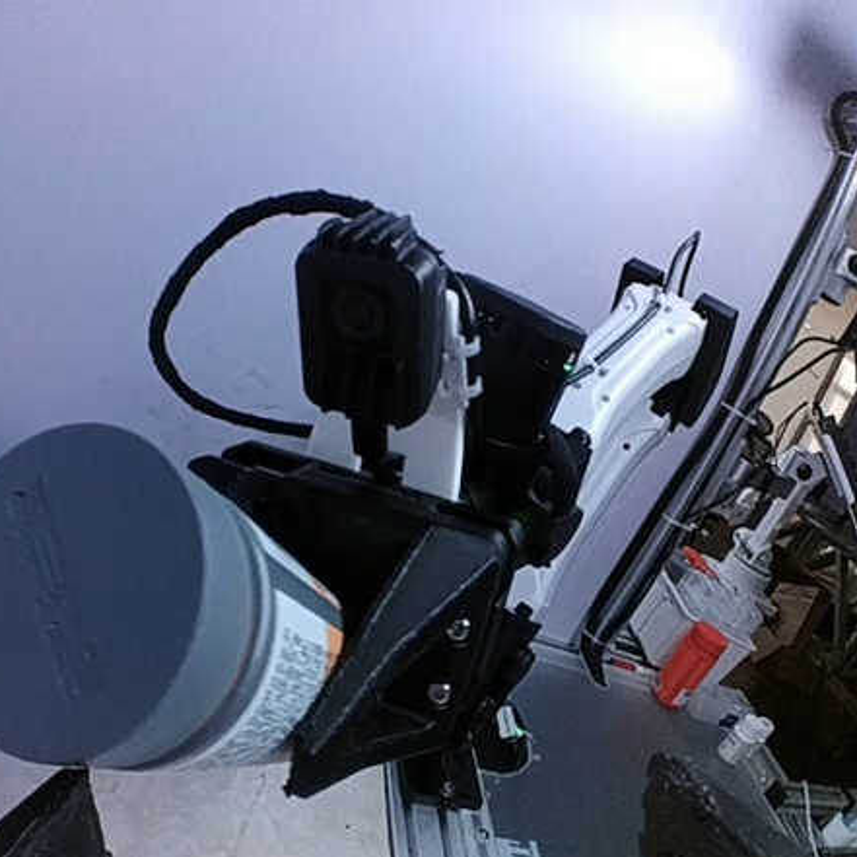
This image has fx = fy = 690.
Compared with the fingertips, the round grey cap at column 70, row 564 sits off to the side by 41 millimetres left.
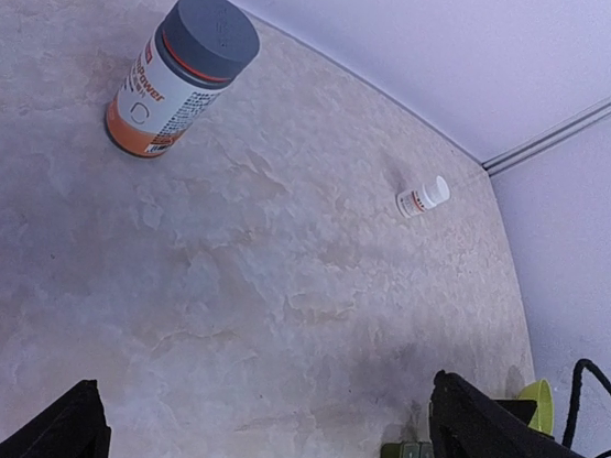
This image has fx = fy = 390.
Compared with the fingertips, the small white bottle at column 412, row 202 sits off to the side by 172 millimetres right.
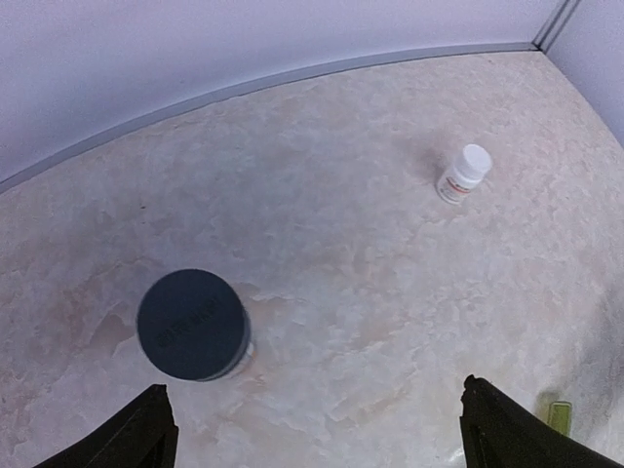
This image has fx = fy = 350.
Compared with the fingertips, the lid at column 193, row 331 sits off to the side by 53 millimetres left.
